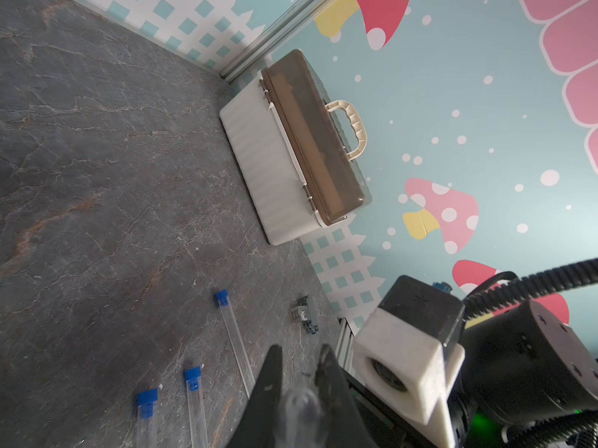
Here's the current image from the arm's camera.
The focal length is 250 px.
(1) which is deeper the grey table at column 72, row 174 or the spot at column 8, row 275
Solution: the grey table at column 72, row 174
(2) Please report the distance between the lens and the spot at column 134, row 16. [centimeters]
Solution: approx. 43.9 centimetres
(3) what depth is the spot at column 89, row 26 at
[centimeters]
Solution: approx. 33.7 centimetres
